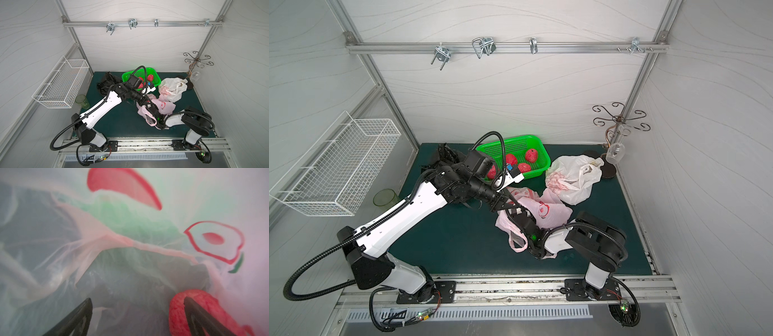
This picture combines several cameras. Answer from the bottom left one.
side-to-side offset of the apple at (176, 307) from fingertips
I'd say 59 mm to the right.
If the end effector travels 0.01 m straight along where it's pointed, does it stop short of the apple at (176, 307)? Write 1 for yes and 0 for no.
1
